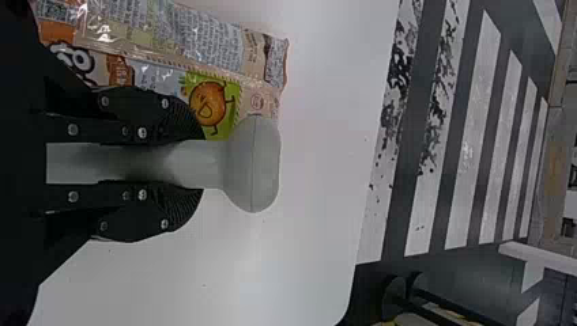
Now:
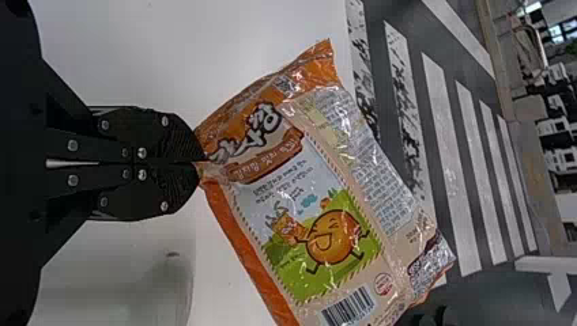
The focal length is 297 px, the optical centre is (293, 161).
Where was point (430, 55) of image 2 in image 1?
[492, 15]
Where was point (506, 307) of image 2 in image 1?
[476, 281]
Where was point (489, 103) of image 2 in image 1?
[537, 82]
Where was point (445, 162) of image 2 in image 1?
[467, 138]
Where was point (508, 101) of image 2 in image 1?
[560, 83]
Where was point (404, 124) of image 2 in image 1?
[437, 91]
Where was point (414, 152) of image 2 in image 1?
[437, 124]
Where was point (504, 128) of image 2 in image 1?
[543, 112]
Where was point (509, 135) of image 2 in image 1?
[546, 120]
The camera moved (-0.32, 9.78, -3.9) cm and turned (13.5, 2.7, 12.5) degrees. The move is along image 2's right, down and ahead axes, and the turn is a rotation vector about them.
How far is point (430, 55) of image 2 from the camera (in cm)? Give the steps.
Same point in image 1: (492, 15)
Lens distortion: small
With the camera's turn undone = (492, 15) rotated by (-13.5, -2.7, -12.5) degrees = (431, 64)
Disparity in y = 64 − 55 = 9 px, too small to triangulate
Depth ≈ 327.2 cm
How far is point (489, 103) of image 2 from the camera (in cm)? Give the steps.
Same point in image 1: (537, 82)
Lens distortion: small
With the camera's turn undone = (537, 82) rotated by (-13.5, -2.7, -12.5) degrees = (490, 110)
Disparity in y = 110 − 103 = 7 px, too small to triangulate
Depth ≈ 471.0 cm
